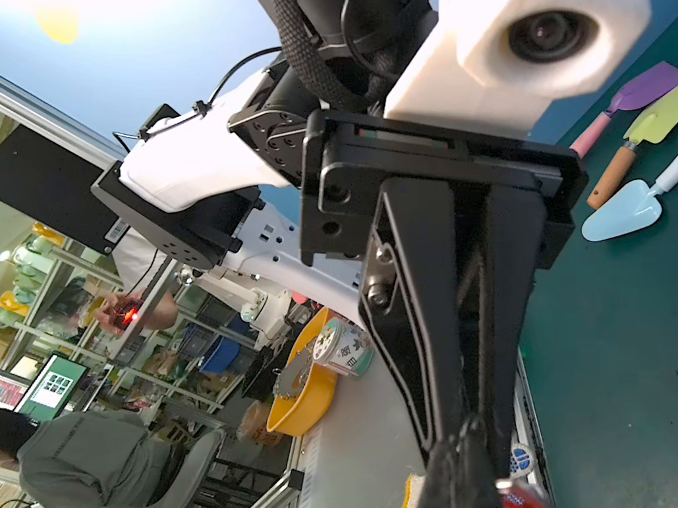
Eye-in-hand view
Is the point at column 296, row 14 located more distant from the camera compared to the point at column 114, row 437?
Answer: No.
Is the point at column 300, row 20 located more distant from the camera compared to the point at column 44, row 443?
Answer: No.
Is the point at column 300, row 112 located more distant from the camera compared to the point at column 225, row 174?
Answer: No.
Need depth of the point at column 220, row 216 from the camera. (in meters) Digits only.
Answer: 0.448
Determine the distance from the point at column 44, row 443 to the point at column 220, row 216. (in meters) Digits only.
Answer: 2.316
